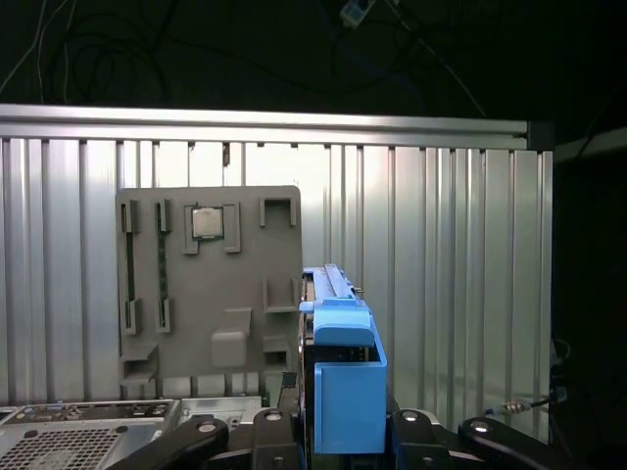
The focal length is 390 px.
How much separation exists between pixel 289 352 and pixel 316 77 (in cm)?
110.1

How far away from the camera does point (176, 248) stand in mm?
440

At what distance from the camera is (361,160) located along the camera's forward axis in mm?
473

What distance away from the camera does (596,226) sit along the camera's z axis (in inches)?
56.18

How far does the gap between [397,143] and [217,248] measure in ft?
0.825

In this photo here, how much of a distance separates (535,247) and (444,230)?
0.128 m

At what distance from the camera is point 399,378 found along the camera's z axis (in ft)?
1.587

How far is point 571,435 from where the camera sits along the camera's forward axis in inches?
56.06

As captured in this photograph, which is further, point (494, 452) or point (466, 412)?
point (466, 412)

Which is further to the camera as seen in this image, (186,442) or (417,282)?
(417,282)

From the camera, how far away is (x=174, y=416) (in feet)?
1.347

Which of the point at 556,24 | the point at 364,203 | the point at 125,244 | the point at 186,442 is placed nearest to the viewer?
the point at 186,442

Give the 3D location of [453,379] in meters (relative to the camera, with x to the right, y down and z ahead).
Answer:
(0.178, 0.178, 0.492)

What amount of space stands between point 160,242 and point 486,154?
0.411 m

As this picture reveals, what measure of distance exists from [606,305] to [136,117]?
1.683 meters

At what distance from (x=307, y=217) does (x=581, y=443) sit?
1.599 meters

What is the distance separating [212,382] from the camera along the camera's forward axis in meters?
0.455

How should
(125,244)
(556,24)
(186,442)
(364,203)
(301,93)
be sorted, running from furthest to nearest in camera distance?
(556,24) > (301,93) > (364,203) > (125,244) > (186,442)

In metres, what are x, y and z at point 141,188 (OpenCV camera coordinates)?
(-0.194, -0.058, 0.435)

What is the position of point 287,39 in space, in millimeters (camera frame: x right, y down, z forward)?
(-87, -667, 1279)

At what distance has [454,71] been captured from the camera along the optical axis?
1.360 m

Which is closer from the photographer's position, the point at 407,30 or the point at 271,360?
the point at 271,360

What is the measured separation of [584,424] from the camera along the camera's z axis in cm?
142.8
